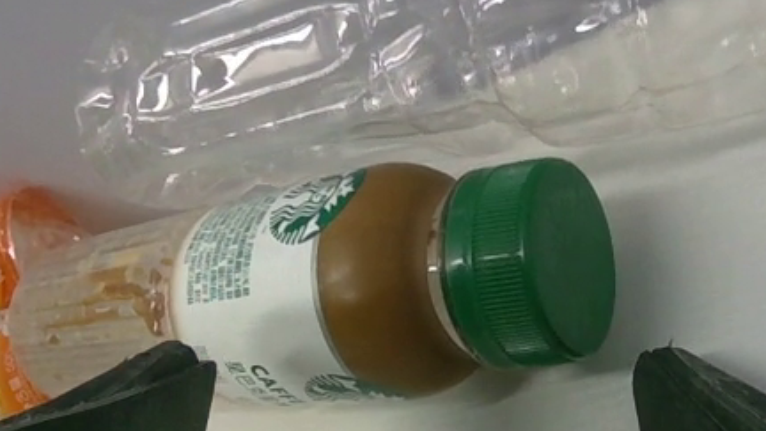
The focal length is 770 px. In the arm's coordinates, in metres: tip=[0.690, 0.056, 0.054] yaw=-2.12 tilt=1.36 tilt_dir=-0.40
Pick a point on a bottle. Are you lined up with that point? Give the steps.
Bottle: at (382, 277)
Where the gripper would land if lowered vertically: (423, 362)
Gap right in the picture: about 0.000 m
Gap up in the picture: about 0.014 m
Picture right, in the arm's axes = (cos(yaw), sin(yaw)) = (cos(-2.12), sin(-2.12)) = (-0.522, -0.853)
Picture up, in the arm's axes = (-sin(yaw), cos(yaw)) = (0.853, -0.522)
Move = gap right * picture right + gap up * picture up = 0.000 * (-0.522, -0.853) + 0.014 * (0.853, -0.522) = (0.012, -0.007) m
Target = tip + move = (0.690, 0.056) + (0.012, -0.007) = (0.702, 0.049) m
Distance to move = sqrt(0.012^2 + (-0.007)^2) = 0.014 m
Lined up (within 0.02 m)? 0.014 < 0.02, so yes
